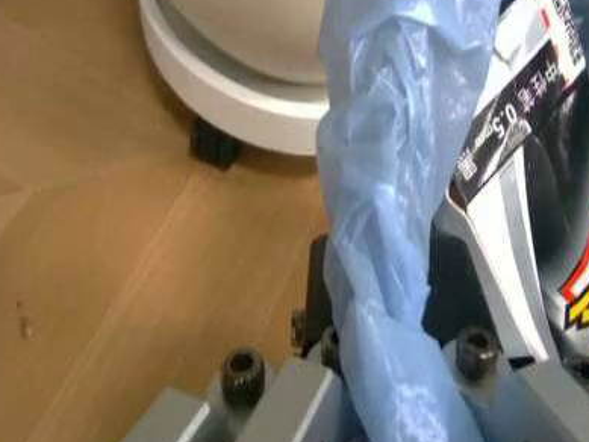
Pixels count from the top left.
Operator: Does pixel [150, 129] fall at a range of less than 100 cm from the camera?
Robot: Yes.
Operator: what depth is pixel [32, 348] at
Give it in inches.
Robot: 19.9
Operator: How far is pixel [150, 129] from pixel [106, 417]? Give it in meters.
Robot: 0.263
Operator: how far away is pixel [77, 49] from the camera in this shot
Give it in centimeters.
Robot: 67.1
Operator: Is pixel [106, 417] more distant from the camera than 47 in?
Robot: No.
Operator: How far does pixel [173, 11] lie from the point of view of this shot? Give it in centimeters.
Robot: 54.9
